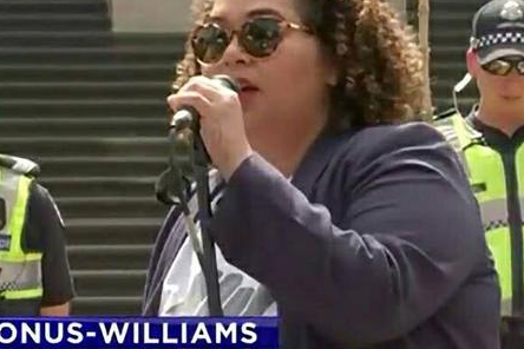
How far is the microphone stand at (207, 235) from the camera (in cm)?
515.7
